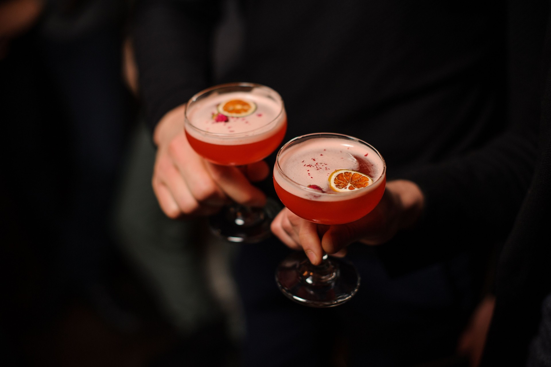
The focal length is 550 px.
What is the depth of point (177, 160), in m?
0.52
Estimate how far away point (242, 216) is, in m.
0.61
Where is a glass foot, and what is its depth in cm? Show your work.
Location: (317, 280)
Endpoints: (275, 276), (359, 285)
Apparent span = √((359 − 275)² + (285 − 276)²) = 84 px
Physical span ≈ 7.9 cm
Depth = focal length × physical span / apparent span = 550 × 7.9 / 84 = 51.7 cm
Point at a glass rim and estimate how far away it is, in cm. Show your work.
Location: (327, 135)
Endpoints: (275, 160), (385, 163)
Apparent span = √((385 − 275)² + (163 − 160)²) = 110 px
Physical span ≈ 9.8 cm
Depth = focal length × physical span / apparent span = 550 × 9.8 / 110 = 49.0 cm
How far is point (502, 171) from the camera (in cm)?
51.2
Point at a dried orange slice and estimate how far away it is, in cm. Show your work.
Location: (348, 181)
Endpoints: (329, 181), (372, 180)
Apparent span = √((372 − 329)² + (181 − 180)²) = 43 px
Physical span ≈ 3.5 cm
Depth = focal length × physical span / apparent span = 550 × 3.5 / 43 = 44.8 cm
